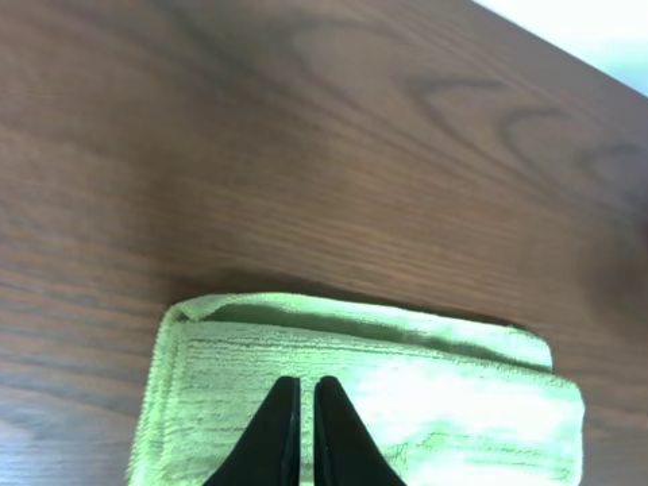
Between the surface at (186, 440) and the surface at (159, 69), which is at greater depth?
the surface at (159, 69)
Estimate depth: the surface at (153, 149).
about 235 mm
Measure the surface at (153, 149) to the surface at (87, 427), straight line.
about 145 mm
